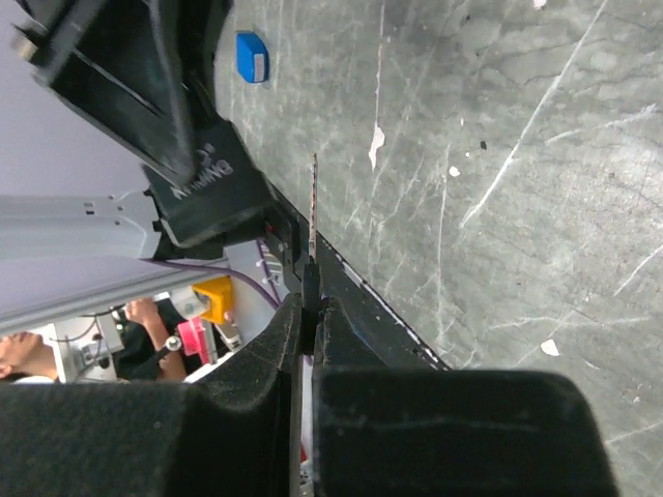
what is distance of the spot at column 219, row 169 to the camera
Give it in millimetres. About 225 millimetres
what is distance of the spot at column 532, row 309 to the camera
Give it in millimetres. About 229 millimetres
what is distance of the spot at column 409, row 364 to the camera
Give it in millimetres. About 357 millimetres
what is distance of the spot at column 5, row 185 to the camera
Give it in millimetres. About 692 millimetres
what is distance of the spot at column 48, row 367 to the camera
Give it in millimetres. About 1603 millimetres
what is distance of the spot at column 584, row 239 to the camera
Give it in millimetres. About 193 millimetres
